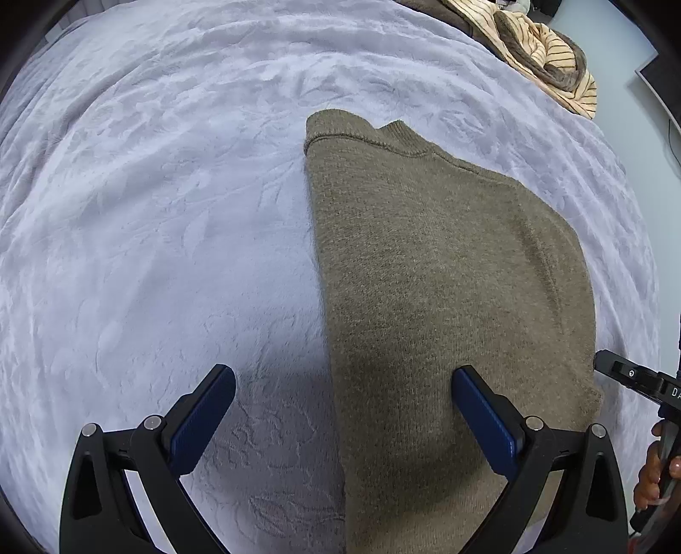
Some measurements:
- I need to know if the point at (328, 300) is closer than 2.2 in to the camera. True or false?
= false
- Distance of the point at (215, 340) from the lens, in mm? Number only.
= 132
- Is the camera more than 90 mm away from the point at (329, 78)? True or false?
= true
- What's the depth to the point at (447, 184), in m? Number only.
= 0.16
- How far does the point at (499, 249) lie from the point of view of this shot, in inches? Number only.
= 6
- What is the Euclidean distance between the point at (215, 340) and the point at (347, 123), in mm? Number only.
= 158
